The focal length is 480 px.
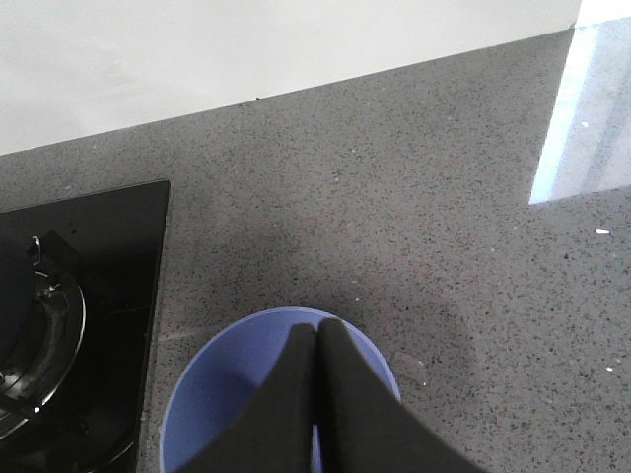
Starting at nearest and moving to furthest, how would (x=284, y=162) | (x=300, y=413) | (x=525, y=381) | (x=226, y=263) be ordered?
(x=300, y=413) → (x=525, y=381) → (x=226, y=263) → (x=284, y=162)

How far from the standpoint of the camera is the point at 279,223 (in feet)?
1.520

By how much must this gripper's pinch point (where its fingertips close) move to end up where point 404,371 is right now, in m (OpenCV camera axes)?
(0.063, 0.077, 0.244)

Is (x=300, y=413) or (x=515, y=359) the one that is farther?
(x=515, y=359)

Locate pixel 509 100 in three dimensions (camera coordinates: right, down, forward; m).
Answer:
(0.193, -0.129, 0.494)

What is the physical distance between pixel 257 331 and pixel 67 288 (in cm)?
22.2

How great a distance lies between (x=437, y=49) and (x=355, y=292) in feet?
1.040

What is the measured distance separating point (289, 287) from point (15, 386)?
235 mm

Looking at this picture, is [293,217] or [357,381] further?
[293,217]

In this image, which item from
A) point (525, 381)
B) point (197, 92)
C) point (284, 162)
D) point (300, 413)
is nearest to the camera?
point (300, 413)

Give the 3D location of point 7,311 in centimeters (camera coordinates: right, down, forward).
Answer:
(-22.9, 6.3, 35.7)

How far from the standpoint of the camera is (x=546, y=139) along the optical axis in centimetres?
45.8

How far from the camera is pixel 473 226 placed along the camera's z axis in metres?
0.420

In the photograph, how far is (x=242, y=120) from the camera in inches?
21.85

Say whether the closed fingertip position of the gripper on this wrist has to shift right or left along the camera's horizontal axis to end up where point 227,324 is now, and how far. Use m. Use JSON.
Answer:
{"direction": "left", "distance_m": 0.079}

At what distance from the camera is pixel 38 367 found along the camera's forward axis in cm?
40.7

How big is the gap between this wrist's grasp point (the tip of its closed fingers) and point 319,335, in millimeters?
15

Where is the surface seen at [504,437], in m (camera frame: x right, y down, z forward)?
(0.123, 0.140, 0.324)

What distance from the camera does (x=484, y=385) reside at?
1.131 ft

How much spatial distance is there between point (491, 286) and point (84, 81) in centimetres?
47.4

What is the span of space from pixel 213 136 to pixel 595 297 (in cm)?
40.7

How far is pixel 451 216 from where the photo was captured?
16.91 inches

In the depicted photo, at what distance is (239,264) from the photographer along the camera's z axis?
0.445 metres

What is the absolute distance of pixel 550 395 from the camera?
1.092 feet

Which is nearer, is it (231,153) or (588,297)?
(588,297)

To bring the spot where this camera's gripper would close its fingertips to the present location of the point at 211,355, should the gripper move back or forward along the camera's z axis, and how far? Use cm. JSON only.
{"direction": "forward", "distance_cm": 20.9}

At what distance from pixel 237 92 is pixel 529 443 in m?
0.460
